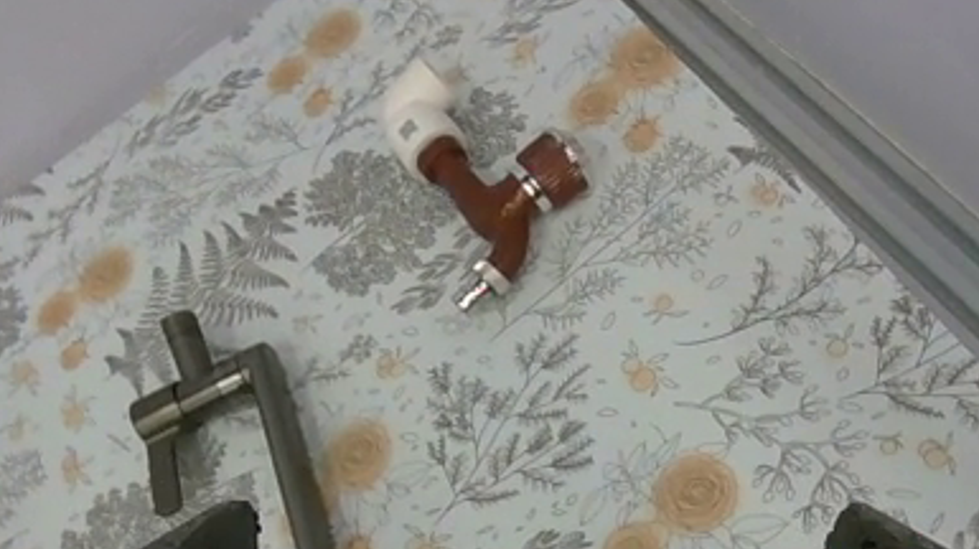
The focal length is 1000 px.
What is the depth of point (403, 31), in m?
0.64
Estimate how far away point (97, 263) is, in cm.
64.1
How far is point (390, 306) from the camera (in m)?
0.56
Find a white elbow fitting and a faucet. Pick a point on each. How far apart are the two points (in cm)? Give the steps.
White elbow fitting: pixel (418, 102), depth ~ 55.9 cm
Faucet: pixel (169, 410), depth ~ 54.4 cm
Gap in the image plane ~ 21.9 cm
Depth gap = 55.9 - 54.4 = 1.5 cm
Straight-line distance = sqrt(gap in the image plane**2 + depth gap**2) = sqrt(21.9**2 + 1.5**2) = 22.0 cm
